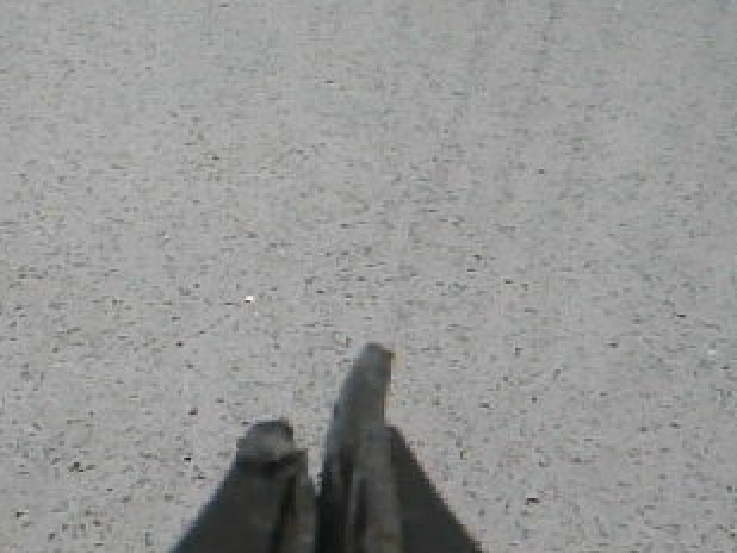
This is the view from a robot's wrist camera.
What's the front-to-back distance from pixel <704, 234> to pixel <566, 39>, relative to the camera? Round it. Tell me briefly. From the viewpoint, pixel <566, 39> is farther than pixel <704, 234> by approximately 14 cm.
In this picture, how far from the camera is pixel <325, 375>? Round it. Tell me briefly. In this image, the depth of pixel <325, 375> is roughly 39 cm.
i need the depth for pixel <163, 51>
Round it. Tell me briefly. Looking through the camera, pixel <163, 51> is about 57 cm away.
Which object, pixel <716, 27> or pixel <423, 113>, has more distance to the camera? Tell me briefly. Between pixel <716, 27> and pixel <423, 113>, the more distant from the lens is pixel <716, 27>.
